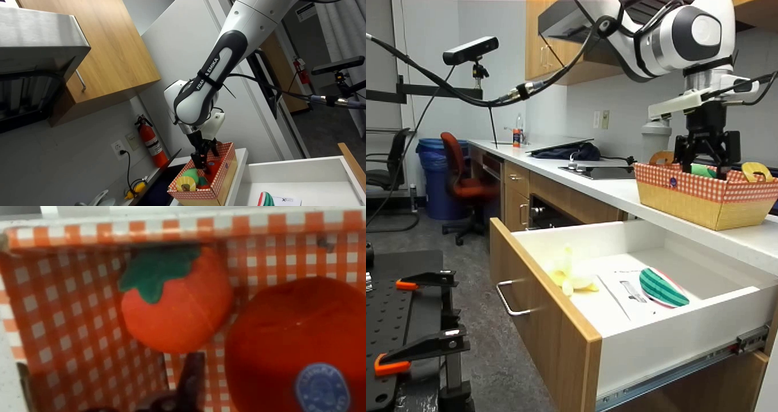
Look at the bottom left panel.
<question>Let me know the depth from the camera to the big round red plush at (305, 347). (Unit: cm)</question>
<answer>It's about 15.1 centimetres away.</answer>
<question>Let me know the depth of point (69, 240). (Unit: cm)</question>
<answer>It's about 12.9 centimetres away.</answer>
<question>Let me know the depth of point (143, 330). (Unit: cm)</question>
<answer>It's about 18.5 centimetres away.</answer>
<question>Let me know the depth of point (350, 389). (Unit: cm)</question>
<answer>It's about 14.6 centimetres away.</answer>
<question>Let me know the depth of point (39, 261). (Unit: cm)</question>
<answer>It's about 15.4 centimetres away.</answer>
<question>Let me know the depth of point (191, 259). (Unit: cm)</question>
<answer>It's about 18.1 centimetres away.</answer>
